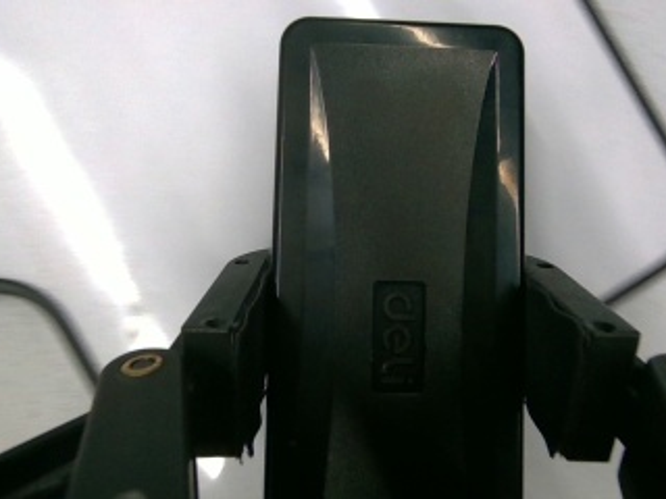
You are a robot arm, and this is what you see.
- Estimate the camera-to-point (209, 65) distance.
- roughly 4.6 inches
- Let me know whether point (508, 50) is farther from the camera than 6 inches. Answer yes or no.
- no
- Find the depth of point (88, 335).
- roughly 4.3 inches
